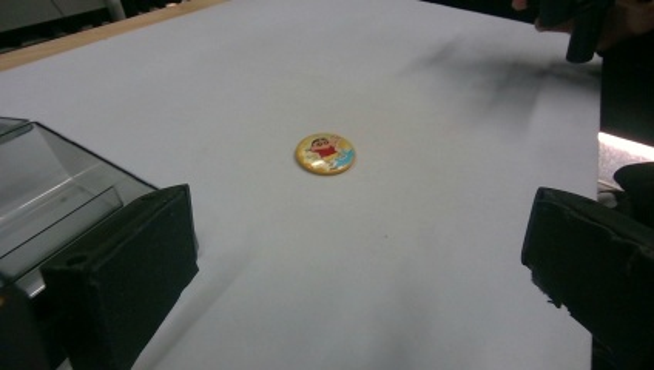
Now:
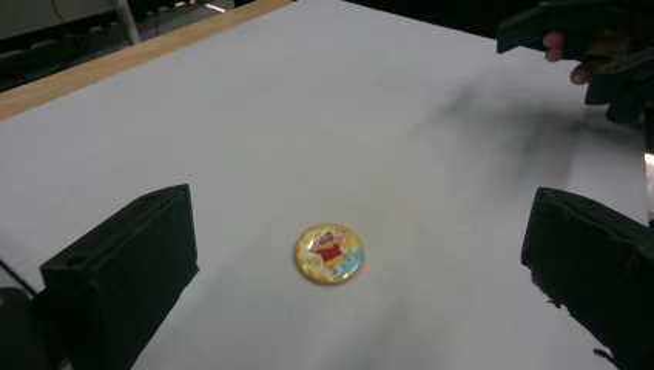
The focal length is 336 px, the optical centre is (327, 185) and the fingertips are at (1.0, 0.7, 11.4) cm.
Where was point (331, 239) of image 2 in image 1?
[327, 142]
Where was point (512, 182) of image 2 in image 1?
[485, 113]
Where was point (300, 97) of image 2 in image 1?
[294, 51]
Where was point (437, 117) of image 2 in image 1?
[420, 65]
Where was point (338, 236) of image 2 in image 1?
[333, 141]
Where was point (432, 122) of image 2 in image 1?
[415, 69]
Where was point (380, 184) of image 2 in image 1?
[368, 109]
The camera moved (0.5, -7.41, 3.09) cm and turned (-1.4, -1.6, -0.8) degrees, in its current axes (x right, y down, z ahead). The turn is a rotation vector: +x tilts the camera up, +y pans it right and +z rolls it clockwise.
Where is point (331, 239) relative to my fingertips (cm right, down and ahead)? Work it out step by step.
Same point in image 1: (327, 142)
Lens distortion: small
Without the rotation = (327, 142) rotated by (1.4, 1.6, 0.8) degrees = (337, 134)
Shift in y = 134 - 239 = -105 px
Pixels from centre = 134 - 185 = -51 px
Depth = (focal length · move down - pixels from centre · move ahead) / shift = (336 · (-7.41) - (-51) · 3.09) / (-105) = (-2489.76 - (-157.59)) / (-105) = -2332.17 / (-105) = 22.2 cm
Right of the camera = (x - centre x) · depth / focal length = (331 - 327) · 22.2 / 336 = 0.3 cm
Down from the camera = (y - centre y) · depth / focal length = (239 - 185) · 22.2 / 336 = 3.6 cm
Offset = (right, down, depth) - fingertips = (0.3, 3.6, 22.2) - (1.0, 0.7, 11.4) = (-0.7, 2.9, 10.8) cm
Would the fingertips close on that exact spot? no
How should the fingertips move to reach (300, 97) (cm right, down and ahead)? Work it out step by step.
Same point in image 1: (294, 51)
Lens distortion: small
Without the rotation = (294, 51) rotated by (1.4, 1.6, 0.8) degrees = (305, 41)
Shift in y = 41 - 97 = -56 px
Pixels from centre = 41 - 185 = -144 px
Depth = (focal length · move down - pixels from centre · move ahead) / shift = (336 · (-7.41) - (-144) · 3.09) / (-56) = (-2489.76 - (-444.96)) / (-56) = -2044.8 / (-56) = 36.5 cm
Right of the camera = (x - centre x) · depth / focal length = (300 - 327) · 36.5 / 336 = -2.9 cm
Down from the camera = (y - centre y) · depth / focal length = (97 - 185) · 36.5 / 336 = -9.6 cm
Offset = (right, down, depth) - fingertips = (-2.9, -9.6, 36.5) - (1.0, 0.7, 11.4) = (-3.9, -10.3, 25.1) cm
Would the fingertips close on that exact spot? no
